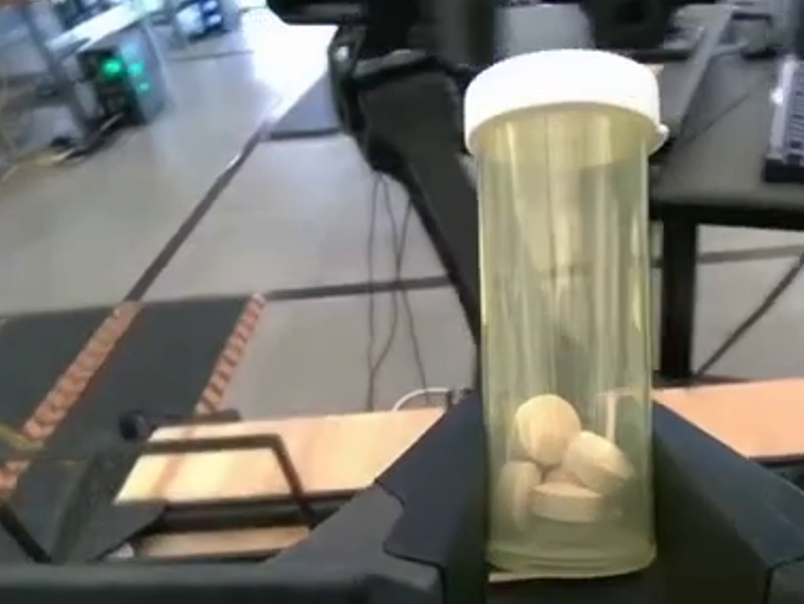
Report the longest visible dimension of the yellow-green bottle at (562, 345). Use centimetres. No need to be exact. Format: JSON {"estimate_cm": 6}
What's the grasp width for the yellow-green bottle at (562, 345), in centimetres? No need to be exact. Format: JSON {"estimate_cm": 2}
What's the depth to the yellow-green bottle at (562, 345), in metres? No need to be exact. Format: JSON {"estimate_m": 0.08}
